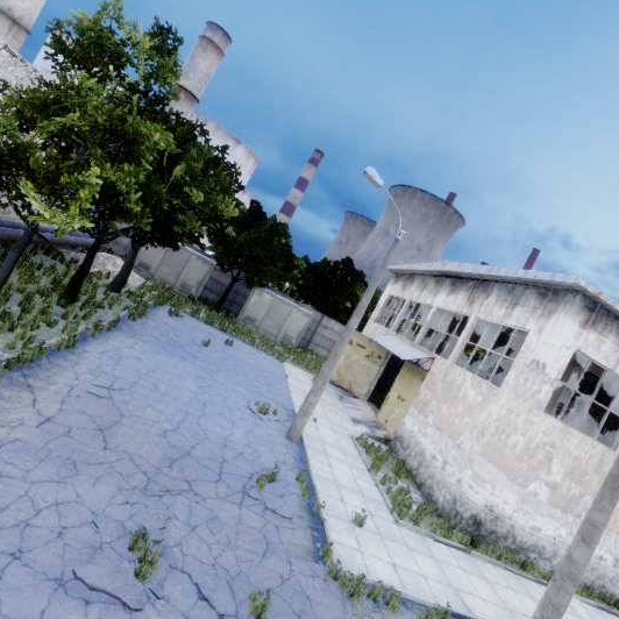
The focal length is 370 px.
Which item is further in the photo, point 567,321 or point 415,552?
point 567,321

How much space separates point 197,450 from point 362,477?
6808mm

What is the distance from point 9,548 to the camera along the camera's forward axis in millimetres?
5814

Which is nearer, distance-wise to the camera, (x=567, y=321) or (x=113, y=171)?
(x=113, y=171)

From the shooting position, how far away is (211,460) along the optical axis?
1045cm

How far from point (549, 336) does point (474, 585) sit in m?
8.36

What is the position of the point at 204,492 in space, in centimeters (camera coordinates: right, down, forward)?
(-240, 420, 906)

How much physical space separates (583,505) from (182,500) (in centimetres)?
1471

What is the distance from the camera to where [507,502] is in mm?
13608

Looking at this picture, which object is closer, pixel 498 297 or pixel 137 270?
pixel 498 297

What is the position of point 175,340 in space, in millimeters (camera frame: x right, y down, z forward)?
(-6442, 1420, 18553)

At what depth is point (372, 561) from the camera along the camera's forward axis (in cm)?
980

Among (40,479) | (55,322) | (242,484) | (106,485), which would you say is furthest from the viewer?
(55,322)

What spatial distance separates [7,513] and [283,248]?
89.2ft

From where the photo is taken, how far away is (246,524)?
345 inches

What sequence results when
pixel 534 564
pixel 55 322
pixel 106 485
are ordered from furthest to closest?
1. pixel 534 564
2. pixel 55 322
3. pixel 106 485

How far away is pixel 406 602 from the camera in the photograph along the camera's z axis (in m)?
8.98

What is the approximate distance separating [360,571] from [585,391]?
36337 millimetres

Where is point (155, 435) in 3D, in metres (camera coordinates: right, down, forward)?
(-4.00, 3.26, 10.22)

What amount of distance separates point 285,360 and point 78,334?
15.1 metres

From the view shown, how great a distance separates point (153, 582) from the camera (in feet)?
20.8

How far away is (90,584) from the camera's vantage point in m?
5.66

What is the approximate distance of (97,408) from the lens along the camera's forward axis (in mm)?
10058
